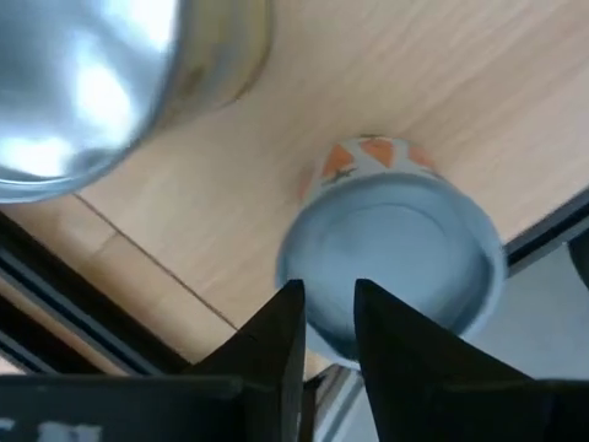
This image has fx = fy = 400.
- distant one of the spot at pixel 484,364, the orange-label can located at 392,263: orange-label can located at 392,263
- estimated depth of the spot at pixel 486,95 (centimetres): 14.5
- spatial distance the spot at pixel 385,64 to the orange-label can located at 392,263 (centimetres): 7.2
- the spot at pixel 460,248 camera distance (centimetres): 11.7
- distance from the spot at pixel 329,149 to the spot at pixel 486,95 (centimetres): 6.0
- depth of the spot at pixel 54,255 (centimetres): 23.8
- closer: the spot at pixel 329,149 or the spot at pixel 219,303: spot at pixel 329,149
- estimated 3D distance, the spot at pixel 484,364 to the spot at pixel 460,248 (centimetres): 6.0
